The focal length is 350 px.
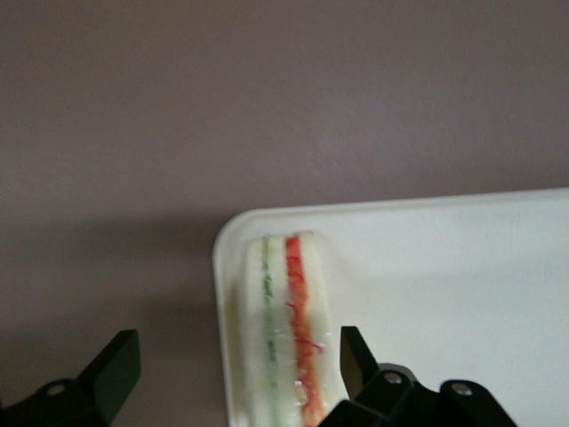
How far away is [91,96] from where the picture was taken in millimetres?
247

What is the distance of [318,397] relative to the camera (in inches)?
8.88

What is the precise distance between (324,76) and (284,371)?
20.8 cm

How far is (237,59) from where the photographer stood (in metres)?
0.249

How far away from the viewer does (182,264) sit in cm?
25.8

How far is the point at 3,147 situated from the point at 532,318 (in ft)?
1.380

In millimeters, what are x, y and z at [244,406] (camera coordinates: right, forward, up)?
(-33, 263, -144)

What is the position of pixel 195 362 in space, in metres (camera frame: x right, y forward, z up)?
(-0.071, 0.264, -0.111)

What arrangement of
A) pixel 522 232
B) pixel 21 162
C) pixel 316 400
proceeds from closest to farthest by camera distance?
1. pixel 316 400
2. pixel 21 162
3. pixel 522 232

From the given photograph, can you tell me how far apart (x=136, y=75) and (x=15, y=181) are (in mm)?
116

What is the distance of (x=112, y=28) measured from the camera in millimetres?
244

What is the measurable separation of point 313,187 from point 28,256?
8.52 inches

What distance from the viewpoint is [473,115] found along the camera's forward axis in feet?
0.858

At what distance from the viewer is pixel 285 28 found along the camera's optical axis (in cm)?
25.0

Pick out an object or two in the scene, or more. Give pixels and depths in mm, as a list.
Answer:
- sandwich (286, 332): 229 mm

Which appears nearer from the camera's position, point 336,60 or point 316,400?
point 316,400

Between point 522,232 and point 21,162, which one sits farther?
point 522,232

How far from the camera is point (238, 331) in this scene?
25.8 cm
